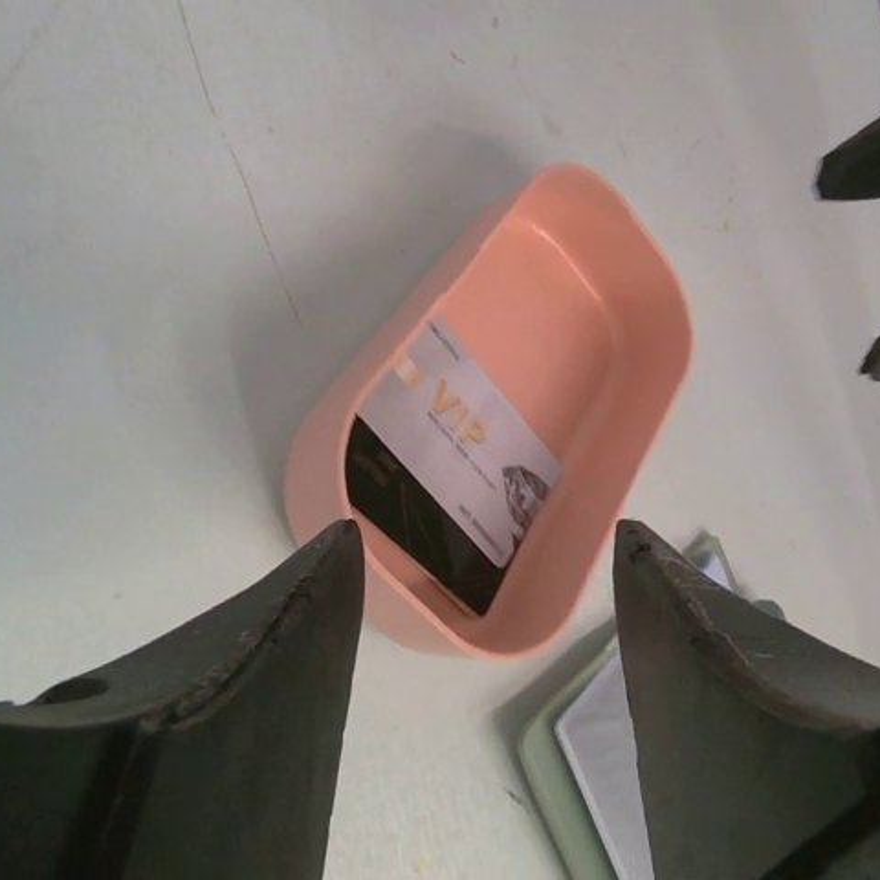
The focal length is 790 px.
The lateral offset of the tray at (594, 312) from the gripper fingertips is 4.7 cm to the right.
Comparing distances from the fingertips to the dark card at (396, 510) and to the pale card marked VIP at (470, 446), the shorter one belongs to the dark card.
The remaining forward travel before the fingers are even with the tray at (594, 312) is 18.7 cm.
